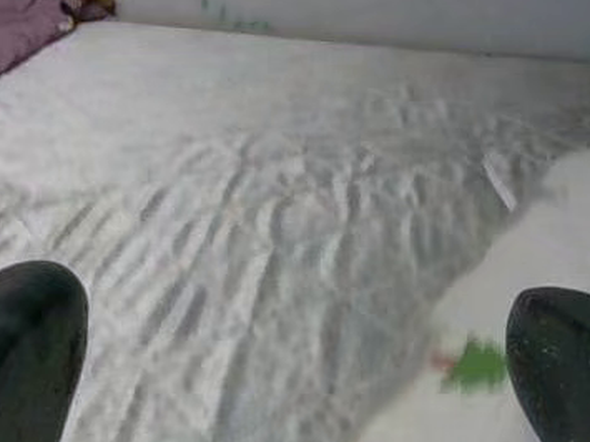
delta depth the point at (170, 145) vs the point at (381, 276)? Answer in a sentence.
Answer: From the camera, the point at (170, 145) is more distant than the point at (381, 276) by 22.7 cm.
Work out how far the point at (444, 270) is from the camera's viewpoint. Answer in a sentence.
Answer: The point at (444, 270) has a depth from the camera of 65.8 cm.
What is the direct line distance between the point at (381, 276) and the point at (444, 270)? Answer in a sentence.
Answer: distance from the point at (381, 276) to the point at (444, 270) is roughly 6.6 cm
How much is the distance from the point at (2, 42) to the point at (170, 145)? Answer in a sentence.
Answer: Taking depth into account, the point at (2, 42) and the point at (170, 145) are 50.0 cm apart.
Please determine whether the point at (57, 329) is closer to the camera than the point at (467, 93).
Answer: yes
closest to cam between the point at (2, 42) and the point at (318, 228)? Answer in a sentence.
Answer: Looking at the point at (2, 42) and the point at (318, 228), the camera sits closer to the point at (318, 228).
